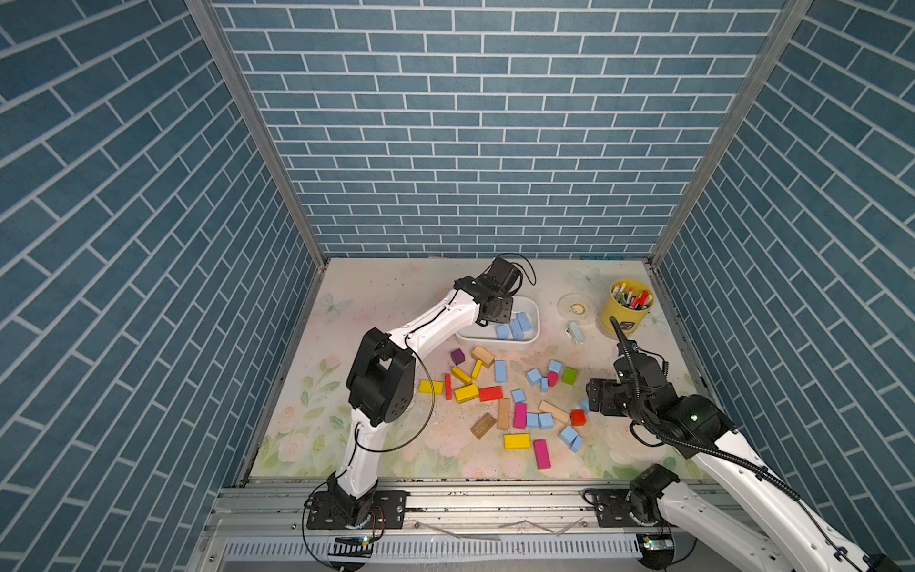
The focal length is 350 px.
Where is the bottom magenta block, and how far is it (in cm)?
(542, 456), 82.4 cm
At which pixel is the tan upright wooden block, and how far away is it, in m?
(503, 411), 0.888 m
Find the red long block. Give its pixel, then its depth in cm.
(486, 394), 91.6 cm
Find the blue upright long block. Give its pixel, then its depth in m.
(500, 365), 0.967 m
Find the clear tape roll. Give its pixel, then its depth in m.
(577, 308), 1.102 m
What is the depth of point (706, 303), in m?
1.012
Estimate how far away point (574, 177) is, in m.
1.024
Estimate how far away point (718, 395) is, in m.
0.969
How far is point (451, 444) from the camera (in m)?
0.851
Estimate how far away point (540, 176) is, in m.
1.019
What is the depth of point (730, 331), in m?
0.911
